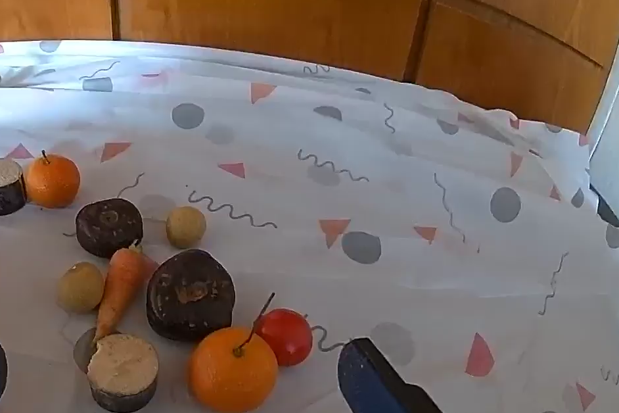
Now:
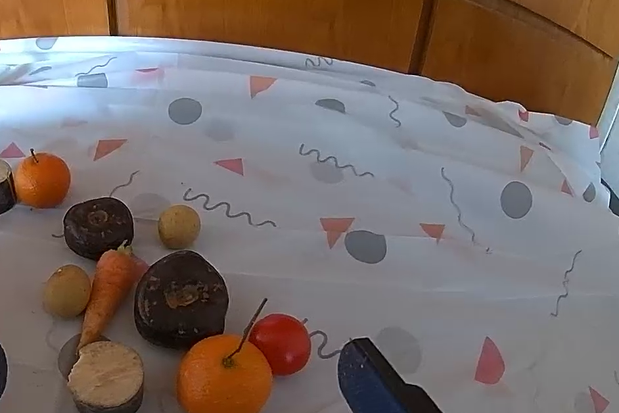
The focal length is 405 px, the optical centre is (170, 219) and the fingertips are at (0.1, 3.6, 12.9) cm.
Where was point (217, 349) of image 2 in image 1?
[226, 341]
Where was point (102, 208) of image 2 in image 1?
[113, 209]
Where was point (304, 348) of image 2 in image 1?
[306, 341]
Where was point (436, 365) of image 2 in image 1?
[429, 358]
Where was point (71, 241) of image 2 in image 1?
[84, 239]
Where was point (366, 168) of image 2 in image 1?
[361, 173]
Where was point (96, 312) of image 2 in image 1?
[110, 306]
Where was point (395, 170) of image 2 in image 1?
[389, 175]
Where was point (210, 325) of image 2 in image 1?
[218, 319]
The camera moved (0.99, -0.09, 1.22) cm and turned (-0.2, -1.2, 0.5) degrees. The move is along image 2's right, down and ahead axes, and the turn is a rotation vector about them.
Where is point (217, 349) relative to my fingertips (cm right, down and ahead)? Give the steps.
Same point in image 1: (226, 341)
Lens distortion: small
With the camera's turn undone = (226, 341) rotated by (0.2, 1.2, -0.5) degrees = (236, 339)
Shift in x = 236 - 217 = 19 px
Pixels from centre = 236 - 170 = 66 px
Depth = (focal length * move right - pixels from centre * move ahead) / shift = (405 * 0.99 - 66 * 1.22) / 19 = (400.95 - 80.52) / 19 = 320.43 / 19 = 16.9 cm
Right of the camera: about 2.0 cm
Down from the camera: about 5.6 cm
Offset = (right, down, depth) - fingertips = (2.0, 5.6, 16.9) - (0.1, 3.6, 12.9) = (1.9, 2.0, 4.0) cm
Would the fingertips close on that exact spot? no
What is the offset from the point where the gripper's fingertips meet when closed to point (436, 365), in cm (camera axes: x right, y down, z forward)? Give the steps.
Same point in image 1: (429, 358)
Lens distortion: too large to triangulate
Depth by eye: about 17.7 cm
Right of the camera: about 14.6 cm
Down from the camera: about 8.0 cm
Offset = (right, down, depth) - fingertips = (14.6, 8.0, 17.7) - (0.1, 3.6, 12.9) = (14.5, 4.4, 4.8) cm
Would the fingertips close on that exact spot? no
